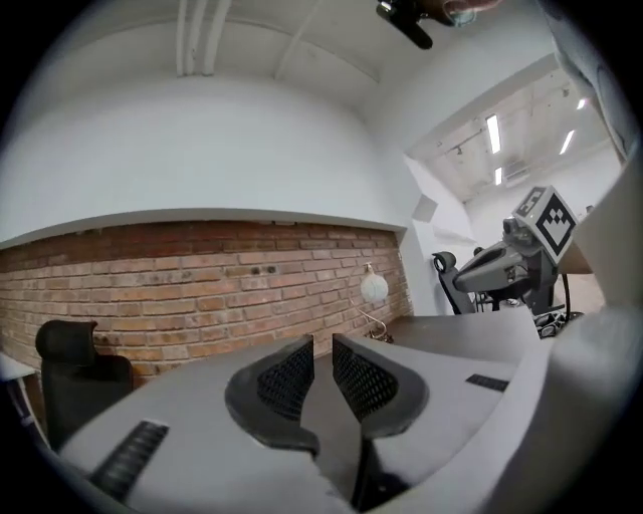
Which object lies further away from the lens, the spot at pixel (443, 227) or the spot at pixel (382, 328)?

the spot at pixel (443, 227)

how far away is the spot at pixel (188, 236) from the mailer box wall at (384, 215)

not found

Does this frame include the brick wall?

yes

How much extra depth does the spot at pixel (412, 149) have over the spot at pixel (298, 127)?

27.5 cm

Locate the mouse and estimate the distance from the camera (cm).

no mouse in view

